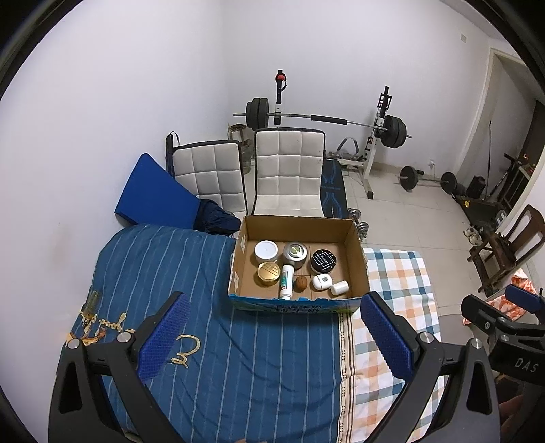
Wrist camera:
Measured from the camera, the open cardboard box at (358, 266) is 53.6 cm away.
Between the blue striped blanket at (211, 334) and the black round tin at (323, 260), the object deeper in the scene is the black round tin.
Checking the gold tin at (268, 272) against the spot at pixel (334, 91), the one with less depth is the gold tin at (268, 272).
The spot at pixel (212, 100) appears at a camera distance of 136.5 cm.
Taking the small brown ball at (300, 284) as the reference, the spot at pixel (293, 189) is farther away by 71.0 cm.
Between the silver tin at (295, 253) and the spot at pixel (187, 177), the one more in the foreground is the silver tin at (295, 253).
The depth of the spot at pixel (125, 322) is 45.8 cm.
